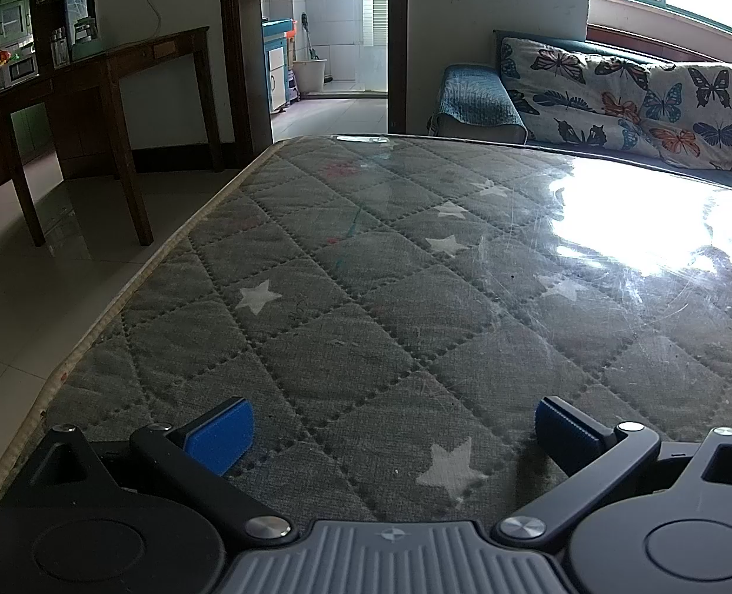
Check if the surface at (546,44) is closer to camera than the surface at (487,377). no
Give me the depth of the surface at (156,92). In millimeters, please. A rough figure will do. 1049 mm
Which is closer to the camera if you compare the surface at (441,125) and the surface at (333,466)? the surface at (333,466)
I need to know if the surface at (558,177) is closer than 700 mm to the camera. yes
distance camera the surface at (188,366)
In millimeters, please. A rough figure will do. 163 mm
